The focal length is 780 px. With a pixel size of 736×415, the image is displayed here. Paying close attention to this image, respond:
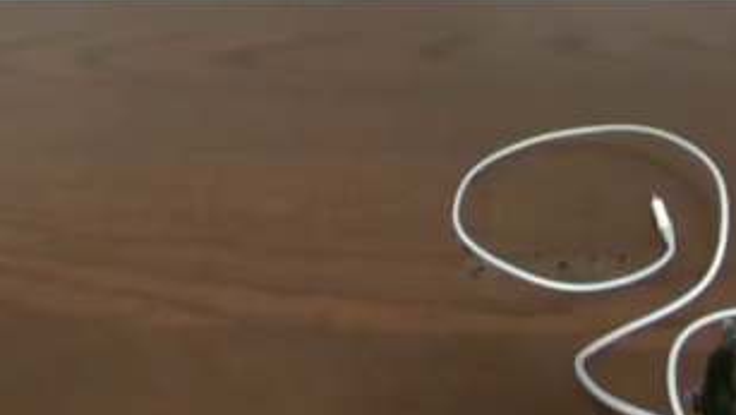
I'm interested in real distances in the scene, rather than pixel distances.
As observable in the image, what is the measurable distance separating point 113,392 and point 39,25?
375 mm

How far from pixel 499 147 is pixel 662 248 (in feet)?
0.34

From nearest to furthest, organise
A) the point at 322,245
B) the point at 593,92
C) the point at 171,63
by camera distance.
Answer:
the point at 322,245 → the point at 593,92 → the point at 171,63

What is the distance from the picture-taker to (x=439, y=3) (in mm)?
590

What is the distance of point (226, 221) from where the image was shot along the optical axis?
1.265 feet

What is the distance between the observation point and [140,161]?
1.397ft

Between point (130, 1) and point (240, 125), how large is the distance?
225mm

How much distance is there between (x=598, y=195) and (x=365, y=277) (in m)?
0.13

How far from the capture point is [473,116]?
0.46 m

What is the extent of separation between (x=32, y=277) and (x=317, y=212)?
0.14 meters

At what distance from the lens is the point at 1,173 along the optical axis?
0.42 meters

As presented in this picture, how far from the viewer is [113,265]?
0.36 meters

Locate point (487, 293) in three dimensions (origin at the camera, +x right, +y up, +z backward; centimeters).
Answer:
(5.1, -3.6, -34.7)

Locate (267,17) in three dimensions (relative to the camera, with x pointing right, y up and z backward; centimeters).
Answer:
(-7.7, 14.4, -57.6)

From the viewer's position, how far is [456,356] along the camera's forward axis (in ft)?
1.05

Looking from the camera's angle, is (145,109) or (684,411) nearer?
(684,411)

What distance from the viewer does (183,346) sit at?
32.2 centimetres

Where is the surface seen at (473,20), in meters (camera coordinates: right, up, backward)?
(0.076, 0.137, -0.565)

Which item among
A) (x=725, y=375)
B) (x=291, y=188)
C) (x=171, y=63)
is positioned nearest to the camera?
(x=725, y=375)

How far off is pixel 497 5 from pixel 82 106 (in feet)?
1.02

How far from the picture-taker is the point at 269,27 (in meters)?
0.56

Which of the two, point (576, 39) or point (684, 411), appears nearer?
point (684, 411)

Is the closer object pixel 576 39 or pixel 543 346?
pixel 543 346
